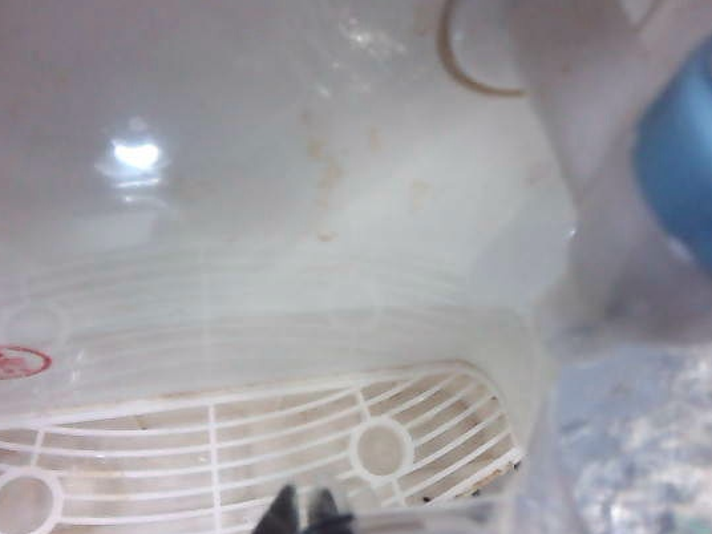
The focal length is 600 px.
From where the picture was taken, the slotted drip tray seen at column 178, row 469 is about 8.2 inches away.
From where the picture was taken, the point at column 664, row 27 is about 3.6 inches away.
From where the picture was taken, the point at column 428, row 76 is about 3.7 inches away.
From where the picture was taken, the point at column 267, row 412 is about 8.8 inches away.
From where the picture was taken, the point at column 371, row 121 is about 4.0 inches away.
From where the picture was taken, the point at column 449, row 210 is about 5.2 inches away.
